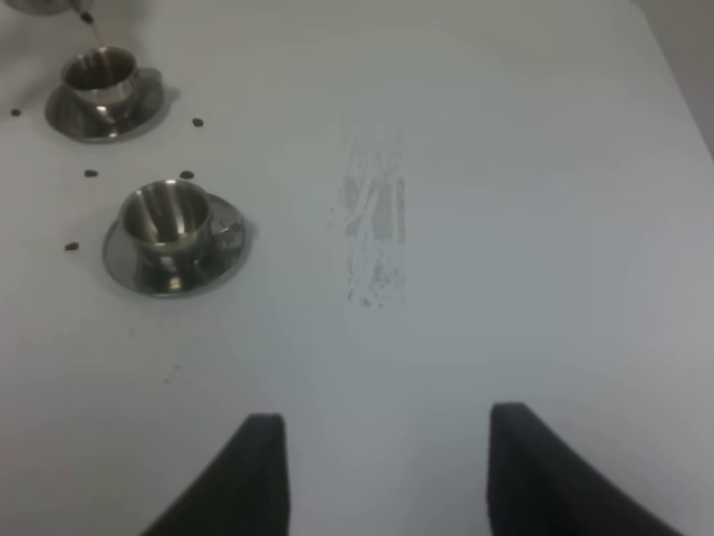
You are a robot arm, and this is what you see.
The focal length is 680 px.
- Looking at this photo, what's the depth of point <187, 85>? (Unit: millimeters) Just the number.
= 572
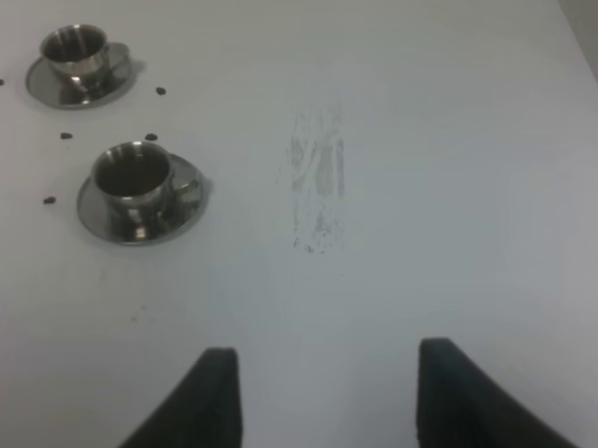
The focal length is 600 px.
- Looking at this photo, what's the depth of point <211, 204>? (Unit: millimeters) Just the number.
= 456
